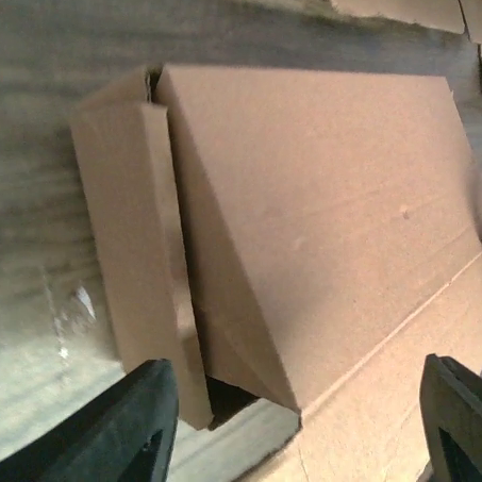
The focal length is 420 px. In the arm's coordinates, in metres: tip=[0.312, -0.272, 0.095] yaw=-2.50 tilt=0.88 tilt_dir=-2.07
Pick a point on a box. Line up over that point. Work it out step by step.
Box: pixel (325, 263)
Where the gripper would land: (289, 378)
Error right in the image ≈ 0.022 m
Error up in the image ≈ 0.023 m
Image right, in the arm's axes = (cos(yaw), sin(yaw)) = (cos(-2.50), sin(-2.50)) = (-0.801, -0.598)
Image up, in the arm's axes = (-sin(yaw), cos(yaw)) = (0.598, -0.801)
Move = error right · image right + error up · image up = 0.022 · (-0.801, -0.598) + 0.023 · (0.598, -0.801) = (-0.004, -0.032) m
Target = tip + move = (0.312, -0.272) + (-0.004, -0.032) = (0.308, -0.304) m
Distance to move = √((-0.004)² + (-0.032)²) = 0.032 m
Lined up before moving (within 0.02 m)? 0.032 ≥ 0.02, so no
